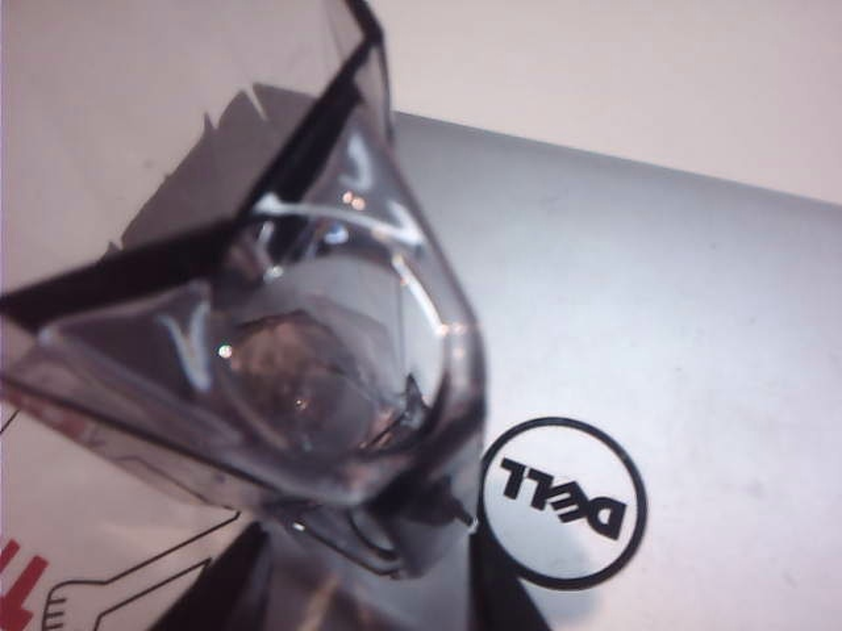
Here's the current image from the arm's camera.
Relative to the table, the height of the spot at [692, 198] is 1.5 cm.
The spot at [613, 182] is 1.5 cm above the table.
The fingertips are 5.0 cm off the table.
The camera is 14.8 cm above the table.
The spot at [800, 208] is 1.6 cm above the table.
